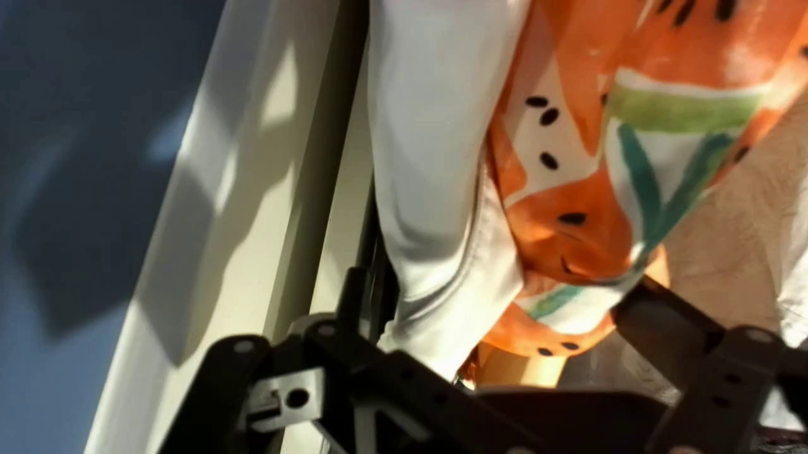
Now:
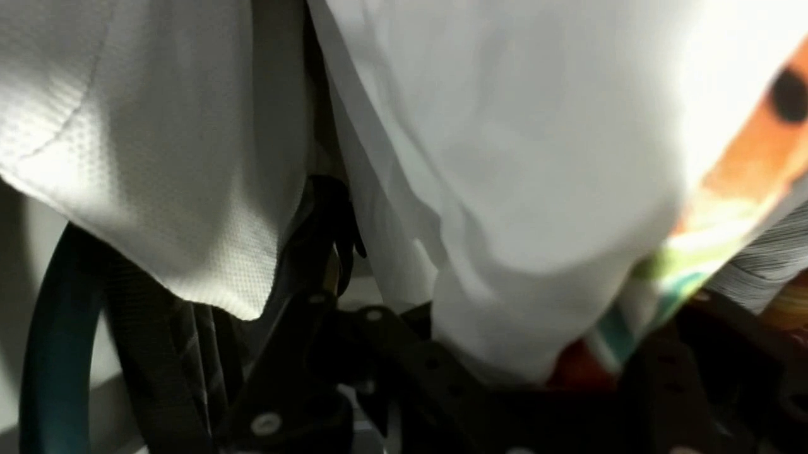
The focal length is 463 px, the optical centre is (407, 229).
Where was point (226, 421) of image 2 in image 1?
on the gripper
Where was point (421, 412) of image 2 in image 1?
on the gripper
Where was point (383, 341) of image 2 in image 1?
on the gripper
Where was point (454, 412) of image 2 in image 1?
on the gripper
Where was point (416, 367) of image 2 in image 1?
on the gripper
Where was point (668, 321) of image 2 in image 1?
on the gripper
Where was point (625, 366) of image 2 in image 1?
on the gripper
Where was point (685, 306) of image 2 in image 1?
on the gripper
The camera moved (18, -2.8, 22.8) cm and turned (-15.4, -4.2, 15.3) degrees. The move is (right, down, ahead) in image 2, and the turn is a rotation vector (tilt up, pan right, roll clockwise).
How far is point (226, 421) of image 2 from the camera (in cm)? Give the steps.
Match in image 1: it moves with the camera, so can't triangulate
Estimated depth ~ 8.6 cm
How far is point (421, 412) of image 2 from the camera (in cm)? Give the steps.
Match in image 1: it moves with the camera, so can't triangulate
Estimated depth ~ 8.8 cm
